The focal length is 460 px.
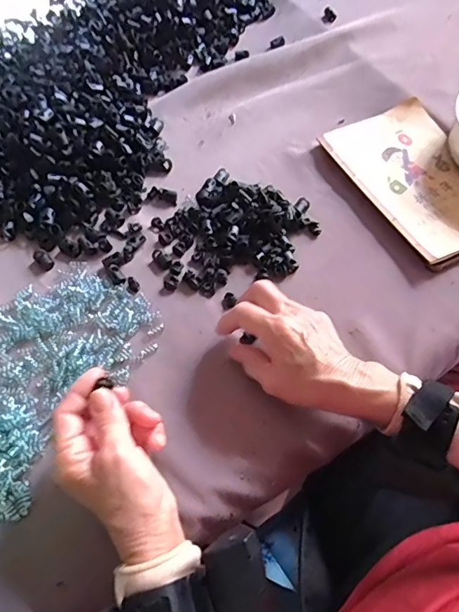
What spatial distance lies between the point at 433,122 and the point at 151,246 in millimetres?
381

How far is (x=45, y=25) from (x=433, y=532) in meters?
0.75

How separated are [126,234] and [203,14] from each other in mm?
374

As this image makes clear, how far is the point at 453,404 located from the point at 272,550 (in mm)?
262

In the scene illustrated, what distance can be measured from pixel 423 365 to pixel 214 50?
0.51 metres

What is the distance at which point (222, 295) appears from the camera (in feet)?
1.48

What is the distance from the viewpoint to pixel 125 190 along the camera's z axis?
0.51 m

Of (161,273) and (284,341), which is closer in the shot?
(284,341)

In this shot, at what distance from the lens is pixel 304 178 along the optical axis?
0.54 metres

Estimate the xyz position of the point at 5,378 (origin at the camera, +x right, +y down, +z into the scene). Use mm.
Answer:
(-187, 63, 397)

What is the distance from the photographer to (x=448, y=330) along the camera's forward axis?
423 mm

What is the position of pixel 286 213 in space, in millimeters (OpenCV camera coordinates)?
(61, -93, 479)

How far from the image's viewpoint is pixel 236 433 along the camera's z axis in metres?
0.37

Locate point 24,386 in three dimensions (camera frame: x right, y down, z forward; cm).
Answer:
(-16.9, 6.9, 39.2)

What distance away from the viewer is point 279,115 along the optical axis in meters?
0.59

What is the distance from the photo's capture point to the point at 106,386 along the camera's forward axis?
0.33 m

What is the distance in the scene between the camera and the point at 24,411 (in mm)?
378

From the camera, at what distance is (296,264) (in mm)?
460

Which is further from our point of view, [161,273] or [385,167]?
[385,167]

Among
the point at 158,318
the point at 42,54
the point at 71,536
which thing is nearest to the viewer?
the point at 71,536

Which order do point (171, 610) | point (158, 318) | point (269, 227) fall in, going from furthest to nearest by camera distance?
point (269, 227) > point (158, 318) > point (171, 610)

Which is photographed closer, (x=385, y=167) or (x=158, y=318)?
(x=158, y=318)

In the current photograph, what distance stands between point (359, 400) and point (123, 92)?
47.4cm
